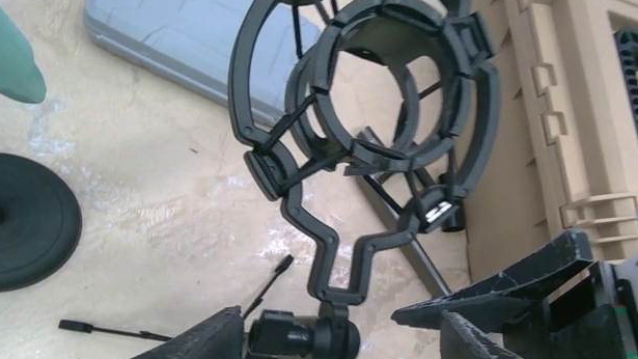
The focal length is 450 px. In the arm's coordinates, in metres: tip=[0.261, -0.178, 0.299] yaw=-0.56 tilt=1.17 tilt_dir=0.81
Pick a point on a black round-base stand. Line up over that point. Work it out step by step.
Black round-base stand: at (0, 211)
Going straight down, the gripper lands at: (215, 354)
Offset right in the picture ≈ -0.167 m
Offset up in the picture ≈ 0.096 m
Picture right, in the arm's axes = (cos(yaw), sin(yaw)) = (cos(-0.56), sin(-0.56)) = (0.847, -0.531)
Picture up, in the arm's axes = (-sin(yaw), cos(yaw)) = (0.531, 0.847)
Move = offset right × picture right + offset up × picture up = -0.167 × (0.847, -0.531) + 0.096 × (0.531, 0.847) = (-0.090, 0.170) m
Goal = tip + move = (0.261, -0.178) + (-0.090, 0.170) = (0.171, -0.008) m
Distance to move = √((-0.090)² + 0.170²) = 0.192 m
Lined up before the move (within 0.02 m)? 0.192 ≥ 0.02, so no
